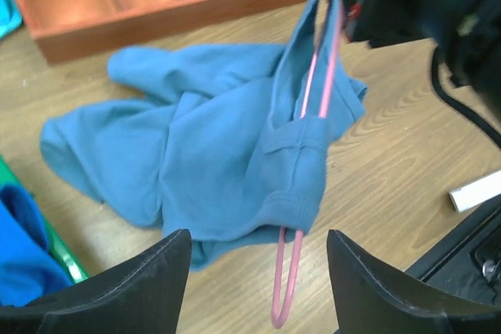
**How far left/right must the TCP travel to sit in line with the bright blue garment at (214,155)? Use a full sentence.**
Taken left-right from the claw, the bright blue garment at (214,155) is located 5 cm left.

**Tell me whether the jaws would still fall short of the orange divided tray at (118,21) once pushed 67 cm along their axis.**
nope

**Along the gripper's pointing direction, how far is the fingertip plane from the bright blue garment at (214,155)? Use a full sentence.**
Only counting the approach direction, the bright blue garment at (214,155) is forward of the fingertip plane by 18 cm.

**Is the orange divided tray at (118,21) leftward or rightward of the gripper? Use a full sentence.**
In the photo, the orange divided tray at (118,21) is found to the left of the gripper.

